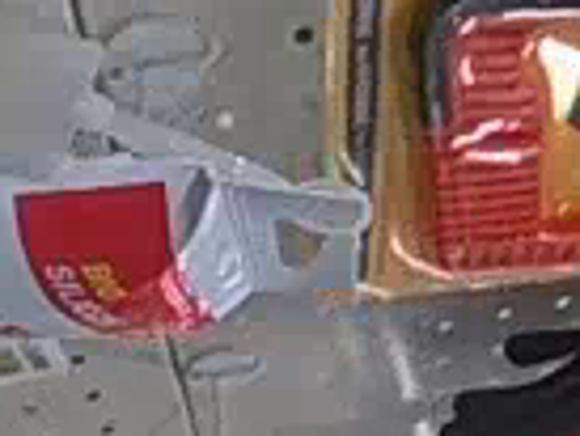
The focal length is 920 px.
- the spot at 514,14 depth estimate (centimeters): 21
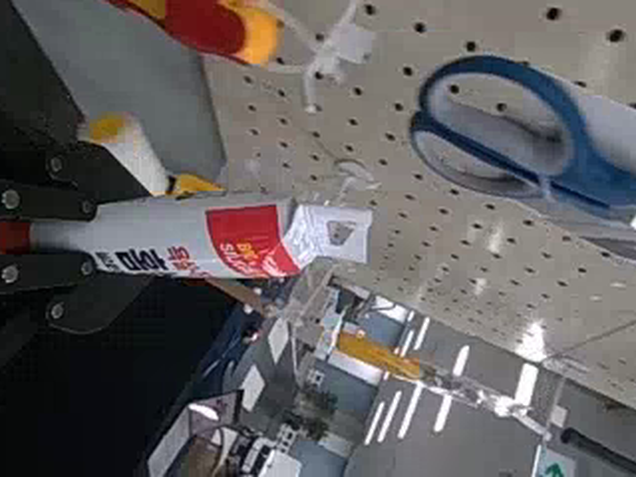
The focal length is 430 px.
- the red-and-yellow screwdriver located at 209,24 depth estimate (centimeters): 17
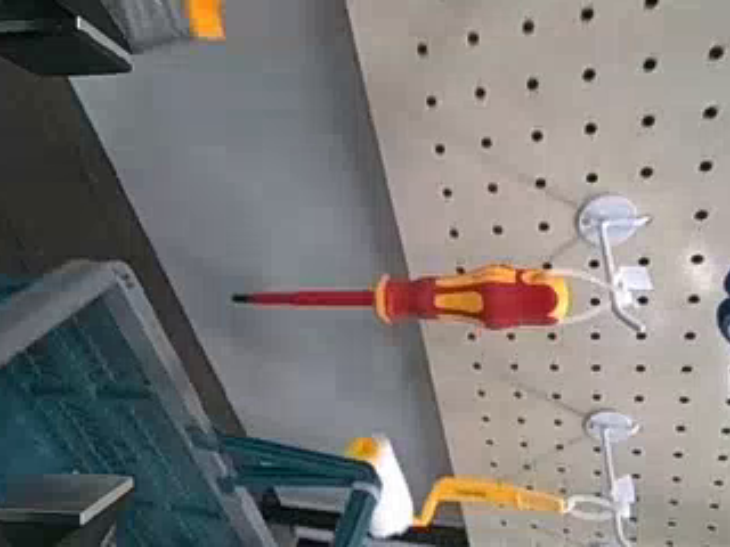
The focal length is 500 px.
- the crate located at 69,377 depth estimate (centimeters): 33
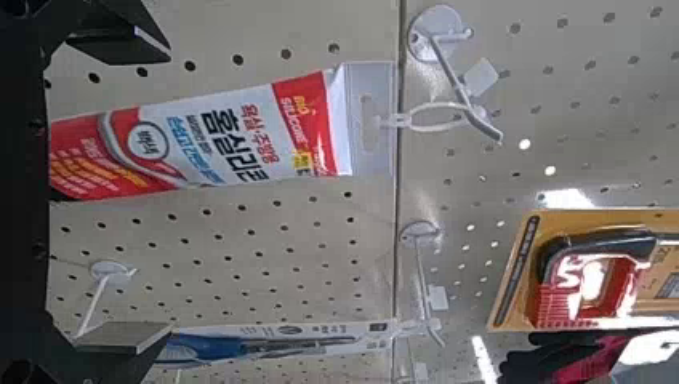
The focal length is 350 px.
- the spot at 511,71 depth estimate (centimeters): 23
